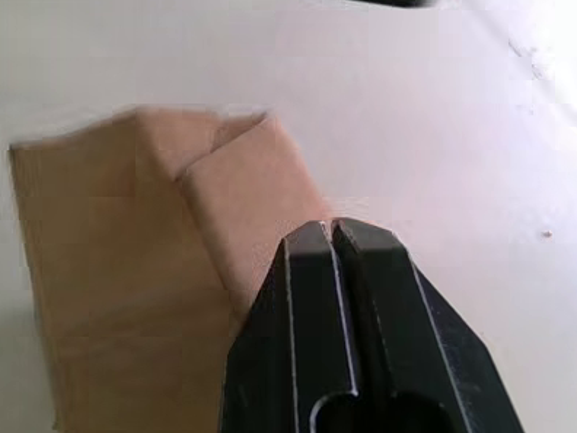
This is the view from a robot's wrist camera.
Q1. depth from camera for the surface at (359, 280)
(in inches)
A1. Somewhere near 2.9in.

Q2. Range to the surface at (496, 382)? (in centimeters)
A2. Looks like 6.4cm.

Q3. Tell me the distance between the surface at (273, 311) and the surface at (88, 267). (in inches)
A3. Around 2.2in.

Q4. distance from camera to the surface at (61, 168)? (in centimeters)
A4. It's roughly 12.6cm from the lens.

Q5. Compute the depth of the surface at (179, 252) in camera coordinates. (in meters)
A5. Somewhere near 0.109m.

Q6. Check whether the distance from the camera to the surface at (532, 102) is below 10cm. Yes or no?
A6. no

